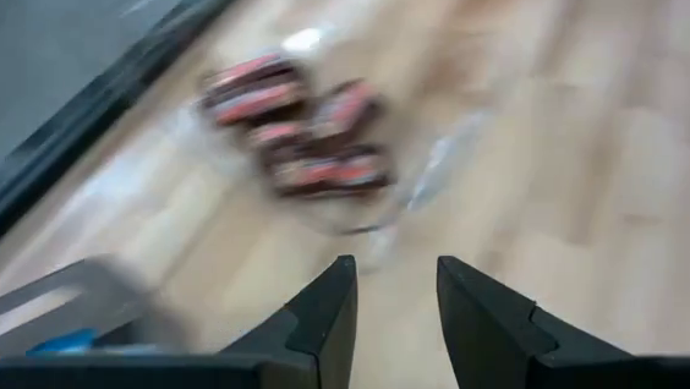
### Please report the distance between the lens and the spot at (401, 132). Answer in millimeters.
342

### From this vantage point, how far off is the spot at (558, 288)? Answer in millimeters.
271

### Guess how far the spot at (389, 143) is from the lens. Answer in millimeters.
337

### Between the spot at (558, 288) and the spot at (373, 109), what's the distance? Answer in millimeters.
190

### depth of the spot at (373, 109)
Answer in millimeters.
315

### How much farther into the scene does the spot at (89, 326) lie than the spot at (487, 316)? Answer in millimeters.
154

